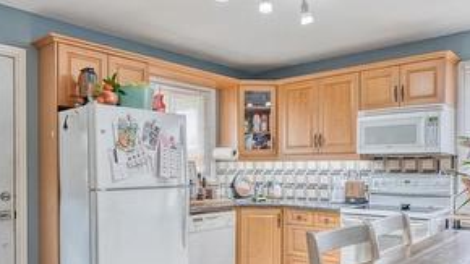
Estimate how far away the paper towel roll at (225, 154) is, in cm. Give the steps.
Opposite edges: (211, 154), (236, 154)
Actual size: about 26.8 cm
Size in pixels = 236 - 211 = 25 px
Focal length: about 410 px
Depth = focal length * actual size / size in pixels = 410 * 26.8 / 25 = 439.5 cm
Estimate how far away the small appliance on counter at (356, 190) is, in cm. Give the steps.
Opposite edges: (356, 180), (356, 204)
Actual size: about 23.9 cm
Size in pixels = 204 - 180 = 24 px
Depth = focal length * actual size / size in pixels = 410 * 23.9 / 24 = 408.3 cm
